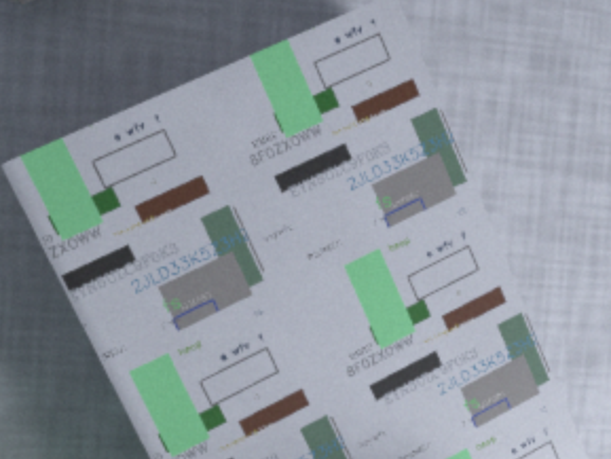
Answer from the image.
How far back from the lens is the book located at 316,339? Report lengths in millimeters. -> around 272 mm
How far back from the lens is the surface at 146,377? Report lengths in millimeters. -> around 261 mm
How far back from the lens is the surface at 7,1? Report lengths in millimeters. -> around 283 mm
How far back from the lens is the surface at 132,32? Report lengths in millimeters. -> around 291 mm
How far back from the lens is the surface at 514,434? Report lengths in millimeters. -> around 287 mm
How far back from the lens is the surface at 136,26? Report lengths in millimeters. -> around 291 mm
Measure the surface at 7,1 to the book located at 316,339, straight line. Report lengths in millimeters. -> around 137 mm
